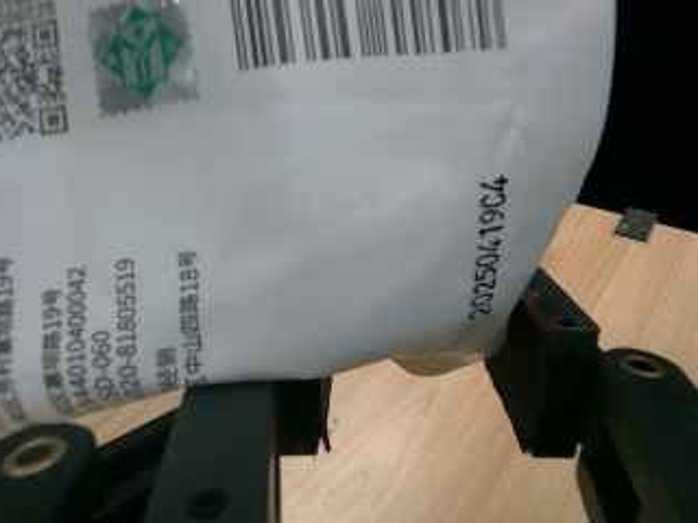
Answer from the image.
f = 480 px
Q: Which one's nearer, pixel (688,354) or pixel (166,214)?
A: pixel (166,214)
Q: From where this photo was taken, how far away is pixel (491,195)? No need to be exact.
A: about 6 cm
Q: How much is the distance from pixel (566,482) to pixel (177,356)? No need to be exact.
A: about 17 cm
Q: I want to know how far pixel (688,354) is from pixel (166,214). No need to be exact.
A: about 26 cm
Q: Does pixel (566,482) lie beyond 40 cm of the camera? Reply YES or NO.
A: NO
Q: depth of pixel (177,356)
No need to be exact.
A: about 6 cm
